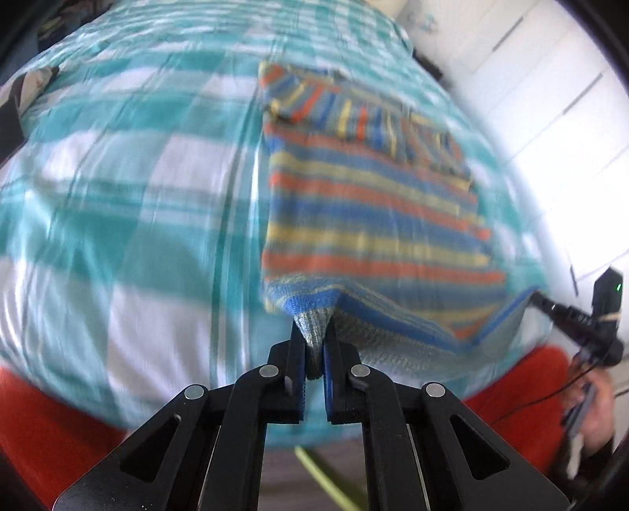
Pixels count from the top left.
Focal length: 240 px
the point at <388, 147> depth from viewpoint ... 30.5 centimetres
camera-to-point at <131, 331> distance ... 12.1 centimetres
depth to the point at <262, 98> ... 26.3 centimetres
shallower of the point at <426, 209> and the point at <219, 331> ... the point at <219, 331>
